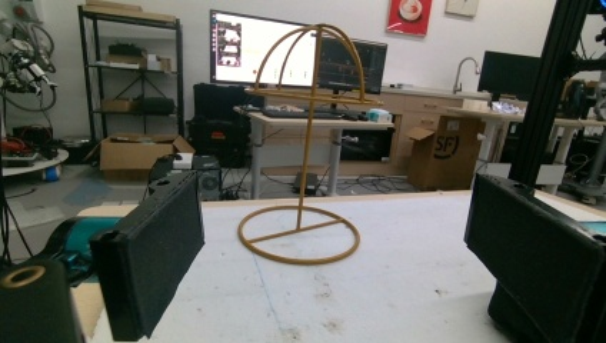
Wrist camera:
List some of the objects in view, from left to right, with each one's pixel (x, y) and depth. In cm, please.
white desk: [62, 155]; 243.2 cm
black metal shelf: [95, 75]; 280.1 cm
cardboard box: [107, 105]; 268.0 cm
cardboard box: [117, 60]; 265.5 cm
cardboard box: [123, 156]; 228.8 cm
cardboard box: [155, 62]; 265.9 cm
black storage case: [217, 130]; 279.7 cm
computer monitor: [239, 43]; 167.5 cm
white desk: [259, 122]; 156.5 cm
computer monitor: [338, 70]; 198.2 cm
white desk: [412, 276]; 33.7 cm
cardboard box: [443, 157]; 266.5 cm
white desk: [496, 126]; 223.4 cm
computer monitor: [500, 73]; 279.7 cm

